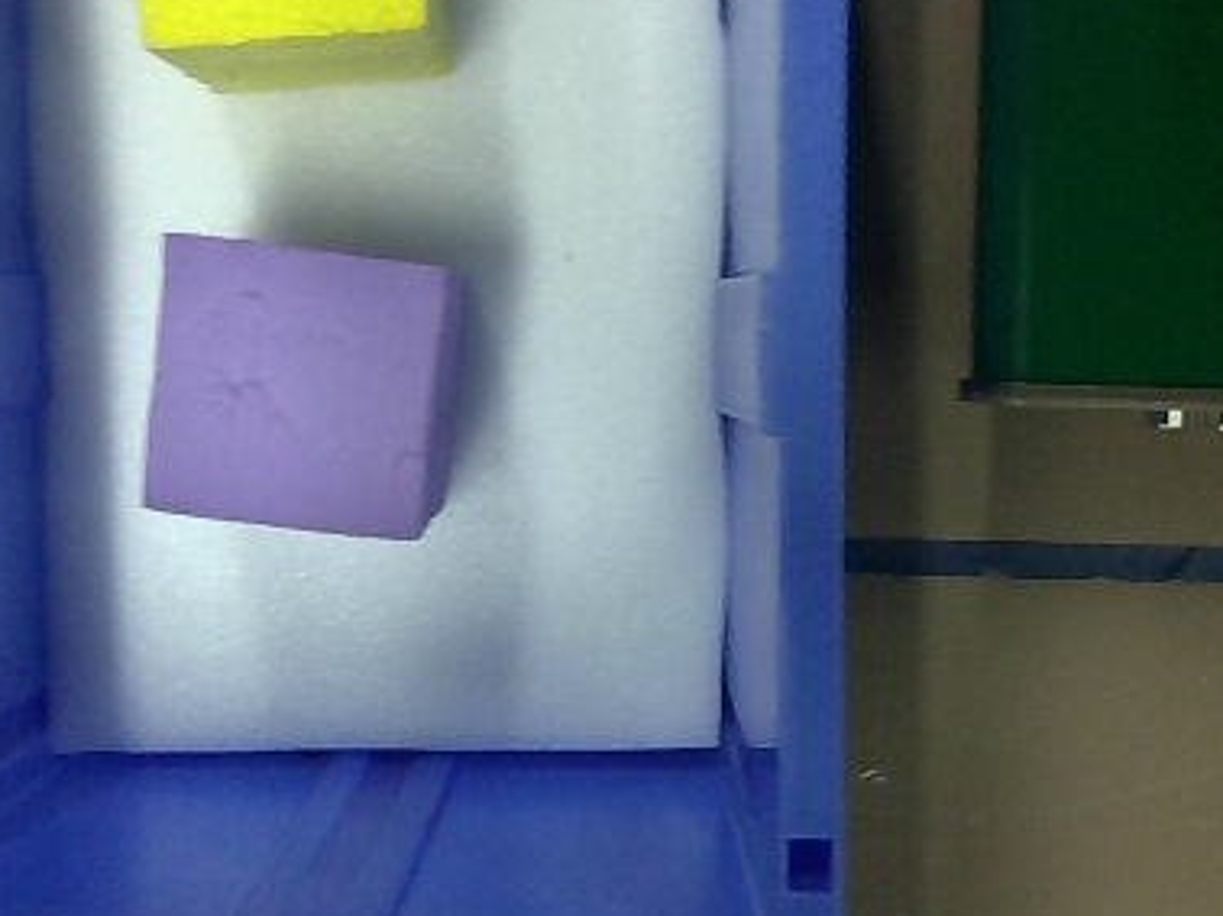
In the picture, does the path from the white foam at (x=554, y=616) to the purple block at (x=302, y=412) go down or up?
(A) up (B) down

(A) up

If the purple block at (x=302, y=412) were picked up and set down at the white foam at (x=554, y=616), which way would it have moved across the image: left or right?
(A) right (B) left

(A) right

is the purple block at (x=302, y=412) narrow enough for a gripper opening of 30 millimeters?
(A) Yes (B) No

(B) No

